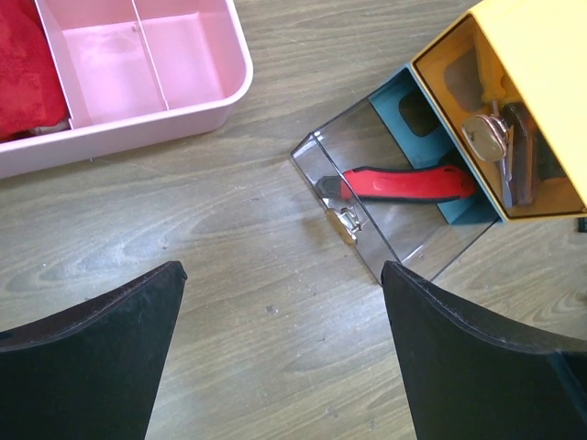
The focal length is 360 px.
Input: If the red-and-black cutter at column 438, row 183 should be pushed toward the yellow lid at column 537, row 37, do the fingers go on its left or right side in the camera image?
Output: Left.
Input: Reading the objects left to right like words in a sentence, does the red-and-black cutter at column 438, row 183 come after or before the yellow lid at column 537, row 37?
Output: Before.
Input: Taking image rows numbered from the top, is the row of the red-and-black cutter at column 438, row 183 minus the row of the yellow lid at column 537, row 37 positive or negative?
Output: Positive.
Input: Would a gripper starting at the right edge of the image have less or more risk of hitting the pink plastic compartment tray at column 153, row 71 than one at the left edge?
Output: Less.
Input: Would turning the camera left reduce the error in centring the pink plastic compartment tray at column 153, row 71?
Output: Yes.
